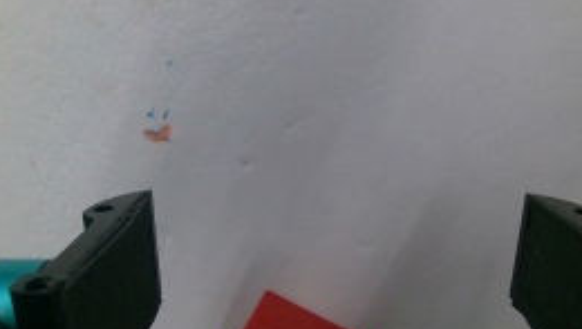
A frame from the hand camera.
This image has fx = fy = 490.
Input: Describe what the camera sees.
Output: The view looks onto a pale, whitish surface with soft shadows across it. Two dark gripper fingers come in from the left and right, with part of a red object at the bottom edge and part of a teal object in the lower left corner. Some small coloured marks show on the upper left of the surface.
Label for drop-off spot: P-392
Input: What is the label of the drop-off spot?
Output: P-392
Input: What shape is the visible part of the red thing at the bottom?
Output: It has straight edges that meet at a corner pointing upward.
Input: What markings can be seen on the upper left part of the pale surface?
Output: There are a few tiny blue marks and an orange-brown smudge.
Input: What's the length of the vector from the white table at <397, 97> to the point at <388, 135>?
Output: 11 millimeters
